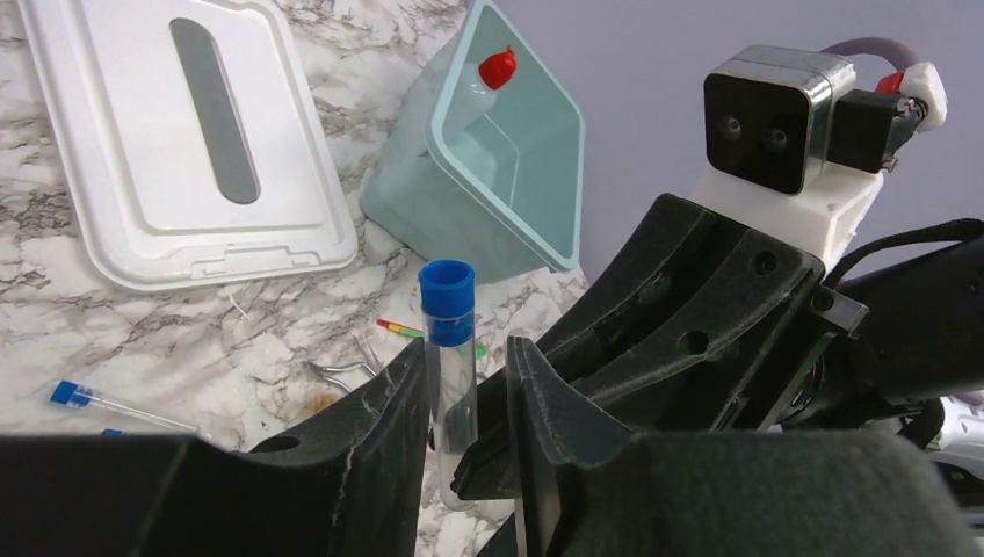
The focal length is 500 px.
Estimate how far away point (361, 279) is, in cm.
49.4
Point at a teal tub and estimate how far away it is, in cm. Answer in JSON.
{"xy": [472, 194], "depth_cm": 44.1}
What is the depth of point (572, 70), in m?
0.815
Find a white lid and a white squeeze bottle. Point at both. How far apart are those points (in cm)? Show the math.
White lid: pixel (145, 63), depth ~ 38.6 cm
White squeeze bottle: pixel (486, 76), depth ~ 56.7 cm
Gap in the image plane ~ 26.9 cm
Depth gap = 56.7 - 38.6 = 18.1 cm
Total distance = sqrt(gap in the image plane**2 + depth gap**2) = sqrt(26.9**2 + 18.1**2) = 32.4 cm
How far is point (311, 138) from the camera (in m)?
0.483
